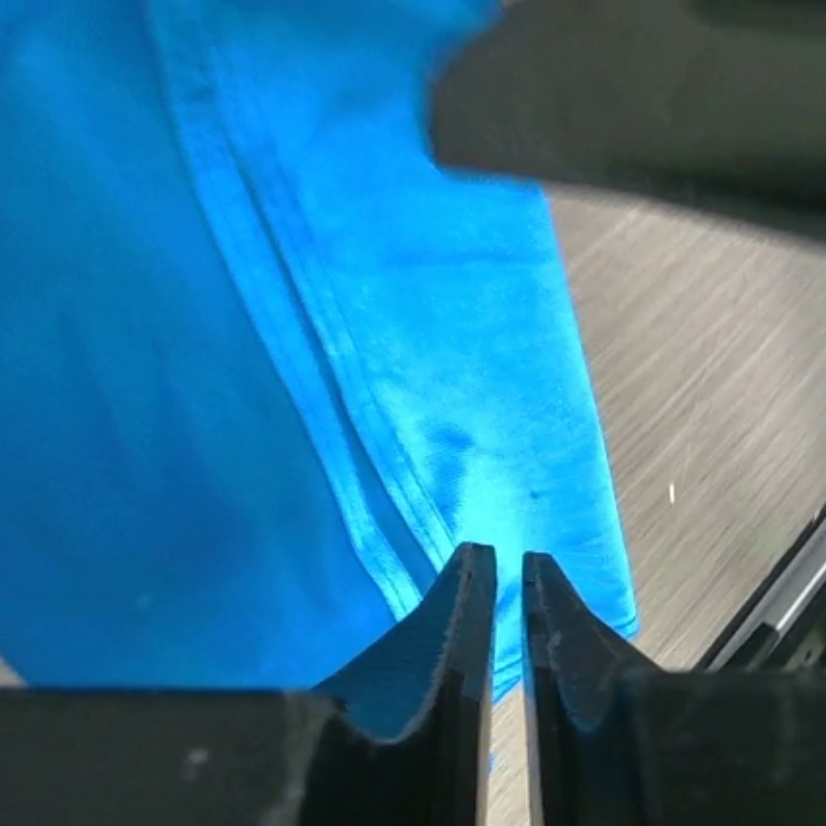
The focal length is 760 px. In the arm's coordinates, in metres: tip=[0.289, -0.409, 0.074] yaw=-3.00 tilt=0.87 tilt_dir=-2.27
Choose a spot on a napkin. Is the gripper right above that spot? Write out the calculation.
Napkin: at (195, 347)
Spot straight below the gripper: (364, 486)
Gap right in the image ≈ -0.035 m
Gap up in the image ≈ 0.039 m
Image right, in the arm's axes = (cos(yaw), sin(yaw)) = (cos(-3.00), sin(-3.00)) = (-0.990, -0.141)
Image up, in the arm's axes = (-sin(yaw), cos(yaw)) = (0.141, -0.990)
Move = gap right · image right + gap up · image up = -0.035 · (-0.990, -0.141) + 0.039 · (0.141, -0.990) = (0.040, -0.034) m
Target = tip + move = (0.289, -0.409) + (0.040, -0.034) = (0.329, -0.443) m
Distance to move = √(0.040² + (-0.034)²) = 0.052 m
Lined up (within 0.02 m)? 0.052 ≥ 0.02, so no
